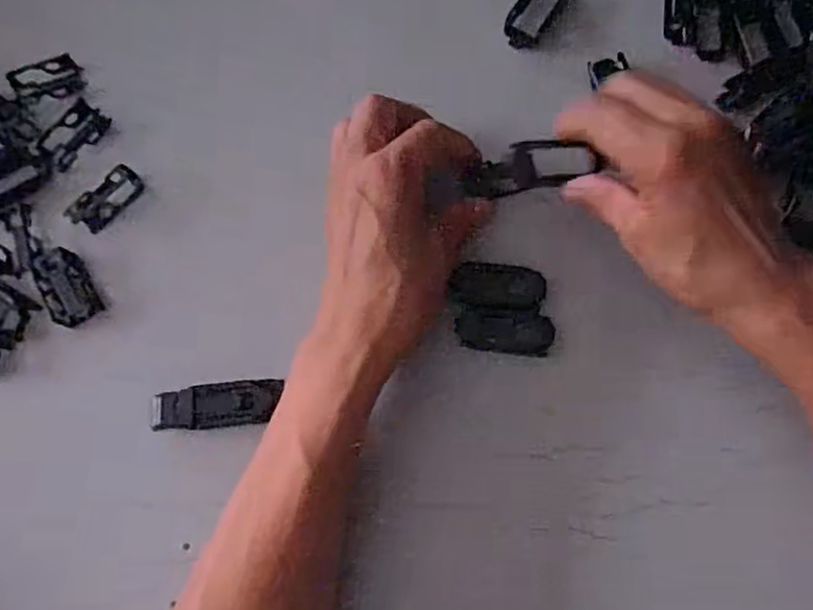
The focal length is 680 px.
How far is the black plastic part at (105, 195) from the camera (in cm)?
37.1
